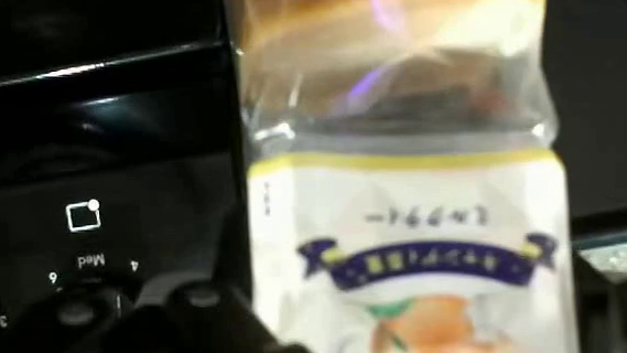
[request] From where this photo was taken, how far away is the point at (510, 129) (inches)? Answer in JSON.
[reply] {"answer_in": 5.9}
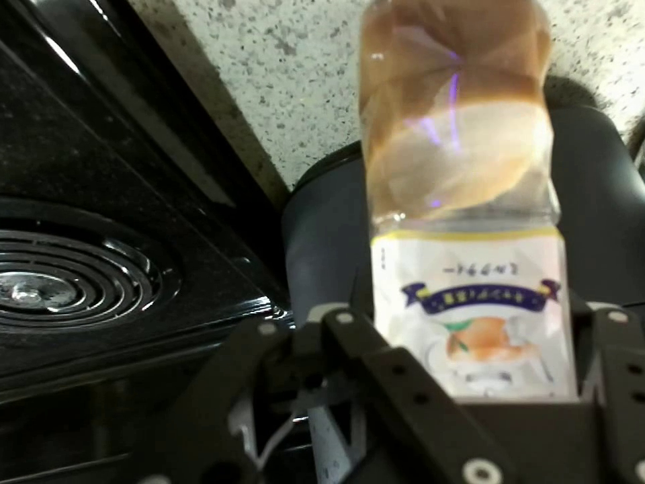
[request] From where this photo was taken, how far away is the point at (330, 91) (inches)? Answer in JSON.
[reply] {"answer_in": 11.7}
